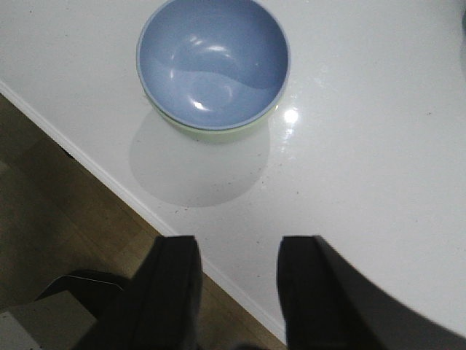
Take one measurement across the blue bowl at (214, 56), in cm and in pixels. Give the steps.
Real span: about 13.1 cm
Opposite edges: (137, 65), (288, 65)
Apparent span = 288 - 137 = 151 px
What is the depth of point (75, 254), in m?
1.08
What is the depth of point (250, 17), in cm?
33.8
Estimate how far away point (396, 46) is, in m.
0.41
